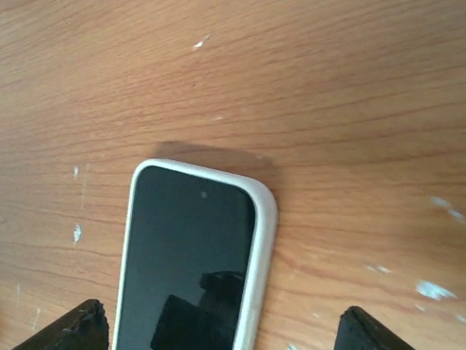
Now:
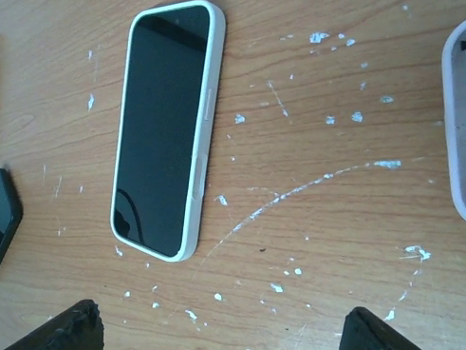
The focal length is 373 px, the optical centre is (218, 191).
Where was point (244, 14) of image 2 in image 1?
[306, 207]
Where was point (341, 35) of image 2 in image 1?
out of view
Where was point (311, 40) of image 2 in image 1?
[421, 290]
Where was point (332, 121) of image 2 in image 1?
out of view
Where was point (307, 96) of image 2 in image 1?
out of view
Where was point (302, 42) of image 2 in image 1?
[404, 287]
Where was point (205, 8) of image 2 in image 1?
[249, 195]
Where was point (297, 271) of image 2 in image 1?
out of view
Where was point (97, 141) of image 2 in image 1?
[85, 287]
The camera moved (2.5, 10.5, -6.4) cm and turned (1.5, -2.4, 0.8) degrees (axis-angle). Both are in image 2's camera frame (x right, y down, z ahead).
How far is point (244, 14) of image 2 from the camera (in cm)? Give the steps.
In image 1: (306, 207)
Lens distortion: small
Without the rotation = (306, 207) rotated by (-1.5, 2.4, -0.8) degrees = (323, 216)
Disparity in y = 216 - 14 = 202 px
Pixels from centre = 216 - 191 = 25 px
Depth = (focal length × move down - pixels from centre × move ahead) / disparity = (373 × 10.5 - 25 × (-6.4)) / 202 = (3916.5 - (-160)) / 202 = 4076.5 / 202 = 20.2 cm
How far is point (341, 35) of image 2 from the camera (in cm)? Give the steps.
In image 1: out of view, so can't triangulate
Depth ≈ 16.7 cm
